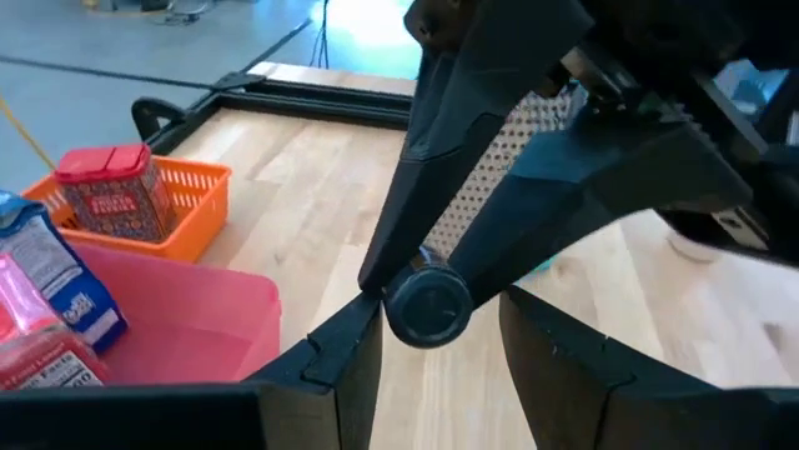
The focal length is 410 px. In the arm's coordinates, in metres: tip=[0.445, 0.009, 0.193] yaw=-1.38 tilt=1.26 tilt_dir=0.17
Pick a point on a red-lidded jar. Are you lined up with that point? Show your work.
Red-lidded jar: at (109, 180)
Spot straight below the gripper: (440, 299)
Error right in the picture ≈ -0.243 m
Error up in the picture ≈ 0.208 m
Picture right, in the arm's axes = (cos(yaw), sin(yaw)) = (cos(-1.38), sin(-1.38)) = (0.190, -0.982)
Picture up, in the arm's axes = (-sin(yaw), cos(yaw)) = (0.982, 0.190)
Move = error right × picture right + error up × picture up = -0.243 × (0.190, -0.982) + 0.208 × (0.982, 0.190) = (0.158, 0.278) m
Target = tip + move = (0.445, 0.009) + (0.158, 0.278) = (0.603, 0.287) m
Distance to move = √(0.158² + 0.278²) = 0.320 m
Lined up (within 0.02 m)? 0.320 ≥ 0.02, so no
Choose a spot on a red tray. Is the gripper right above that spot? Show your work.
Red tray: at (201, 311)
Spot straight below the gripper: (440, 299)
Error right in the picture ≈ -0.149 m
Error up in the picture ≈ 0.124 m (as if seen from straight overhead; perspective puts the point's pixel below the landing spot)
Picture right, in the arm's axes = (cos(yaw), sin(yaw)) = (cos(-1.38), sin(-1.38)) = (0.190, -0.982)
Picture up, in the arm's axes = (-sin(yaw), cos(yaw)) = (0.982, 0.190)
Move = error right × picture right + error up × picture up = -0.149 × (0.190, -0.982) + 0.124 × (0.982, 0.190) = (0.093, 0.170) m
Target = tip + move = (0.445, 0.009) + (0.093, 0.170) = (0.538, 0.179) m
Distance to move = √(0.093² + 0.170²) = 0.194 m
Lined up (within 0.02 m)? 0.194 ≥ 0.02, so no
